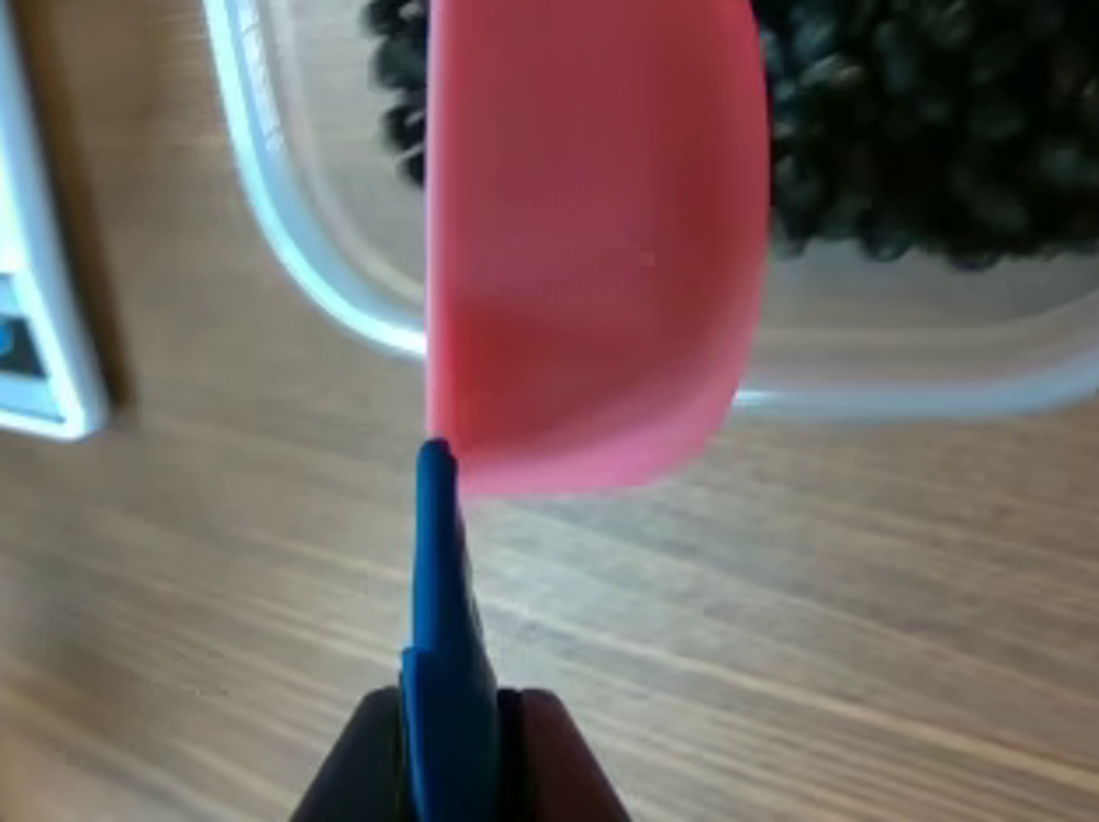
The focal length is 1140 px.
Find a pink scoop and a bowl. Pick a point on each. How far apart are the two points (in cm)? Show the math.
Pink scoop: pixel (600, 82), depth ≈ 12.0 cm
Bowl: pixel (911, 337), depth ≈ 15.2 cm
Offset in the image plane ≈ 5.3 cm
Depth offset = 15.2 − 12.0 = 3.2 cm
Total distance = √(offset in the image plane² + depth offset²) = √(5.3² + 3.2²) = 6.2 cm
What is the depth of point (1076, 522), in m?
0.208
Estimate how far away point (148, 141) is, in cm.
33.9
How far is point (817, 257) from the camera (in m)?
0.189
